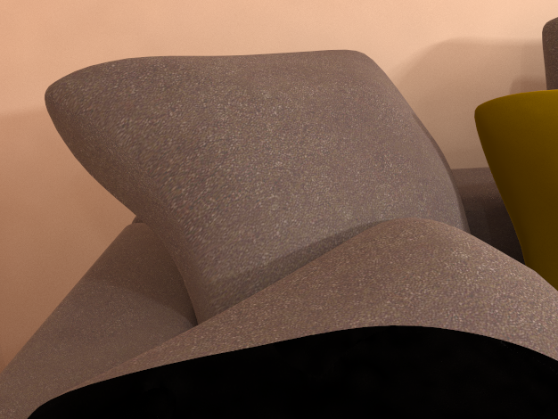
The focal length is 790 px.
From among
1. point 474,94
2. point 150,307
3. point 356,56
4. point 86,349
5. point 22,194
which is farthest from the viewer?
point 22,194

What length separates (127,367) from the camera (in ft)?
2.95

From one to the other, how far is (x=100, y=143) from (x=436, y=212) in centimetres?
57

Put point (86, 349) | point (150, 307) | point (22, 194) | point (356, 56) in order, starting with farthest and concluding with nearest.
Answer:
point (22, 194) > point (356, 56) > point (150, 307) > point (86, 349)

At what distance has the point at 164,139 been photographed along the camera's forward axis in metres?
1.18

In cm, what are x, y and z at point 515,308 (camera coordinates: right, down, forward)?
(27, 11, 89)

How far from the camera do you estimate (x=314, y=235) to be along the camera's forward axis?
1.16 metres

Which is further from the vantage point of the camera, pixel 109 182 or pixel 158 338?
pixel 109 182

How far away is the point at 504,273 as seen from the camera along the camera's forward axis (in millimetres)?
957

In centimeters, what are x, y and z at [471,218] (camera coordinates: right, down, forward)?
(39, 2, 158)

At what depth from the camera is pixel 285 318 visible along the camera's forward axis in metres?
0.92

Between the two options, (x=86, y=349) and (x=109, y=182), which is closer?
(x=86, y=349)

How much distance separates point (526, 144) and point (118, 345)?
2.51ft

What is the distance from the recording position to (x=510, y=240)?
159 centimetres

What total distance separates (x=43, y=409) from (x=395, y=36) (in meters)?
1.34

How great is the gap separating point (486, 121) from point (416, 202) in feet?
0.77

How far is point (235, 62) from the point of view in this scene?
1.35 meters

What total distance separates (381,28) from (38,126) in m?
0.92

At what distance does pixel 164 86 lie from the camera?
47.9 inches

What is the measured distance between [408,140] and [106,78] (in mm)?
519

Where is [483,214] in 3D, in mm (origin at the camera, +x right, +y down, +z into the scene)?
(414, 10, 1578)

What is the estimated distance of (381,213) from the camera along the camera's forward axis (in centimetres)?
125

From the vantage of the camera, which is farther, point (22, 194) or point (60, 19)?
point (22, 194)
